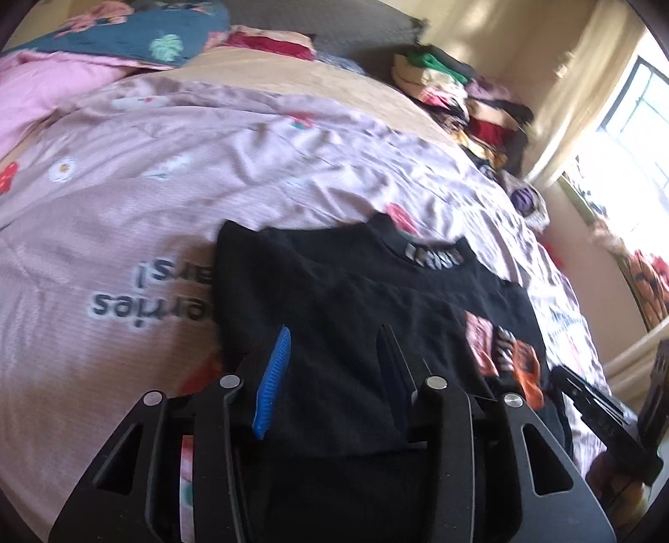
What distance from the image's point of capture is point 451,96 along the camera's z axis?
1194 millimetres

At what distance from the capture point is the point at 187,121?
11.37 inches

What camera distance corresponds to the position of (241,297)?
0.532 ft

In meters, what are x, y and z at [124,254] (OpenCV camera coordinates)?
(-0.163, -0.013, 0.157)

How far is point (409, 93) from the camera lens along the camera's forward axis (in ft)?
4.272

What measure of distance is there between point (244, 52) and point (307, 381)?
1.318m

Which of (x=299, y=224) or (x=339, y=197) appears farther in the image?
(x=339, y=197)

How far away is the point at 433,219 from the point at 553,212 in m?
1.699

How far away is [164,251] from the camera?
0.575 ft

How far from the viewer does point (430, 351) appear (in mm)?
192

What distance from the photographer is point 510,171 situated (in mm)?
1463

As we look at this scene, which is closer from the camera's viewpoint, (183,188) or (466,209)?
(183,188)

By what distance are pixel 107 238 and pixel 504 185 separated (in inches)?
69.26

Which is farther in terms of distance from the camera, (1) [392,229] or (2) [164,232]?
(1) [392,229]

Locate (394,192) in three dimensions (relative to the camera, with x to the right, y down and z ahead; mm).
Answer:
(88, -115, 368)

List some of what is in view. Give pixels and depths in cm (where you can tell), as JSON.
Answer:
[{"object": "black sweater", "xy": [332, 296], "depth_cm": 18.7}, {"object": "bright window", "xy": [633, 124]}]

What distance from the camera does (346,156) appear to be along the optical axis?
0.385 m

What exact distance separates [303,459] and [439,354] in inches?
5.15
